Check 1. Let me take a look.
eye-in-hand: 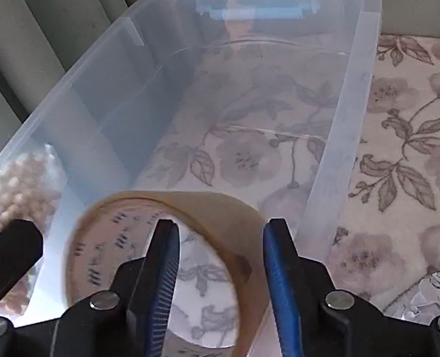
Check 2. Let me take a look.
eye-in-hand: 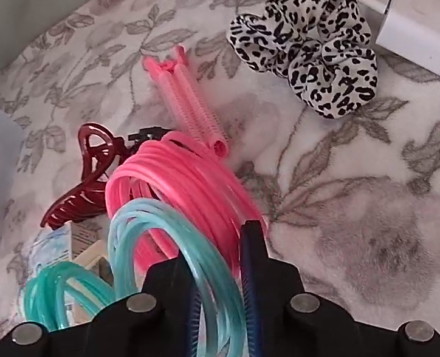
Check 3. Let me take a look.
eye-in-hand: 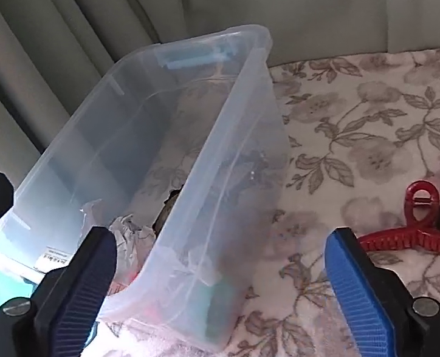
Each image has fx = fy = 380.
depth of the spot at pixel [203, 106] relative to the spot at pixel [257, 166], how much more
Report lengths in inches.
Approximately 3.9 inches
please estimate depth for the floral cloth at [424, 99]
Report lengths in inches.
Approximately 16.0 inches
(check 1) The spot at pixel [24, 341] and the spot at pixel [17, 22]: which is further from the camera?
The spot at pixel [17, 22]
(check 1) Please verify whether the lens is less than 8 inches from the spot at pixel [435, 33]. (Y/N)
N
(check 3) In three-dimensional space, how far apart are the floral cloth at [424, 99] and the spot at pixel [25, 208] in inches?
Approximately 18.2 inches
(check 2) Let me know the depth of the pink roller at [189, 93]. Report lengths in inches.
Approximately 9.8 inches
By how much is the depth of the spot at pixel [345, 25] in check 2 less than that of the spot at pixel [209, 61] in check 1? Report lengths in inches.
5.9 inches
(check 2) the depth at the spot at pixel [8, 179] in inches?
Approximately 13.7 inches
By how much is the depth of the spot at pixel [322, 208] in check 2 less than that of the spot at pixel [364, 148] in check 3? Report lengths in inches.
8.4 inches
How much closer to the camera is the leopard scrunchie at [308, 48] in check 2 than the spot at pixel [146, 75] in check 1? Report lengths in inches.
4.3 inches
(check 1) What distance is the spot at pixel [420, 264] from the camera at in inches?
Approximately 10.3 inches
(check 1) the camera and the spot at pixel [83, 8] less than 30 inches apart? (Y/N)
Y
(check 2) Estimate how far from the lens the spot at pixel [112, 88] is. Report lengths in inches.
Approximately 12.9 inches
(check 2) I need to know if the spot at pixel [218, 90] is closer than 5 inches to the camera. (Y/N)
N
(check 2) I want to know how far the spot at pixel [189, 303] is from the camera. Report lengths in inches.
Approximately 3.5 inches
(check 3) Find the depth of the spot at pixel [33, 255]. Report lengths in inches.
Approximately 12.7 inches
